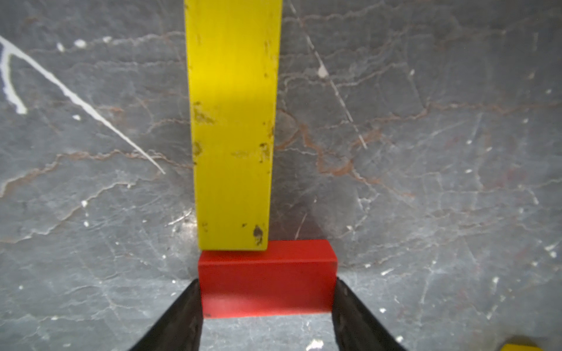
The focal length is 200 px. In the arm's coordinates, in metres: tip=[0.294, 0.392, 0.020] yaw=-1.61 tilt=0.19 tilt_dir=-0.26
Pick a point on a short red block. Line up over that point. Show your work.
Short red block: pixel (267, 279)
Going straight down, the gripper lands at: (273, 288)
Error right in the image ≈ -0.004 m
Error up in the image ≈ 0.014 m
Image right, in the arm's axes = (cos(yaw), sin(yaw)) = (cos(-1.61), sin(-1.61)) = (-0.039, -0.999)
Image up, in the arm's axes = (-sin(yaw), cos(yaw)) = (0.999, -0.039)
Move = error right × image right + error up × image up = -0.004 × (-0.039, -0.999) + 0.014 × (0.999, -0.039) = (0.014, 0.003) m
New position = tip + move = (0.294, 0.392) + (0.014, 0.003) = (0.308, 0.395) m
Distance to move = √(0.014² + 0.003²) = 0.014 m
Lined up to begin with (within 0.02 m)? 0.014 < 0.02, so yes
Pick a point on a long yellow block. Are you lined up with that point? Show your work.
Long yellow block: pixel (232, 122)
Going straight down, the gripper lands at: (273, 288)
Error right in the image ≈ -0.015 m
Error up in the image ≈ 0.072 m
Image right, in the arm's axes = (cos(yaw), sin(yaw)) = (cos(-1.61), sin(-1.61)) = (-0.039, -0.999)
Image up, in the arm's axes = (-sin(yaw), cos(yaw)) = (0.999, -0.039)
Move = error right × image right + error up × image up = -0.015 × (-0.039, -0.999) + 0.072 × (0.999, -0.039) = (0.073, 0.012) m
New position = tip + move = (0.294, 0.392) + (0.073, 0.012) = (0.367, 0.404) m
Distance to move = √(0.073² + 0.012²) = 0.074 m
Lined up (within 0.02 m)? 0.074 ≥ 0.02, so no
